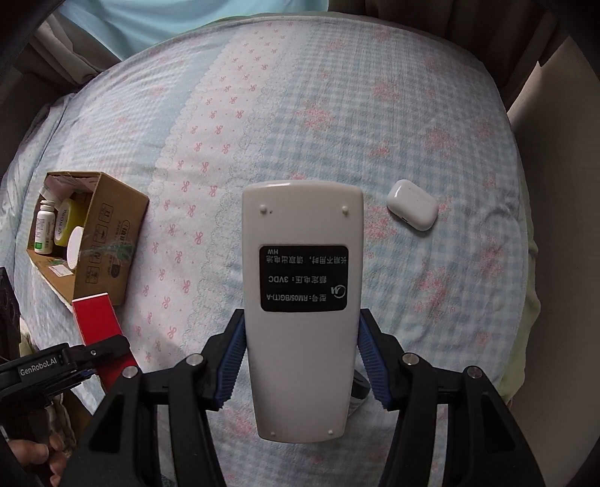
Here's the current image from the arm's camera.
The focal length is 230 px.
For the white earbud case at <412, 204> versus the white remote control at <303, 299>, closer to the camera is the white remote control.
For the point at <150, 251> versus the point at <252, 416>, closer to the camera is the point at <252, 416>.
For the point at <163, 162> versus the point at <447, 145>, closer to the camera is the point at <447, 145>.
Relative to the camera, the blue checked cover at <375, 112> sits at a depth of 24.3 cm.
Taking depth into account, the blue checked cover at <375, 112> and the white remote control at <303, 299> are 27.0 cm apart.
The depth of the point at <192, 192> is 25.9 cm.
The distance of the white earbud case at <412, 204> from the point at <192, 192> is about 25.7 cm.
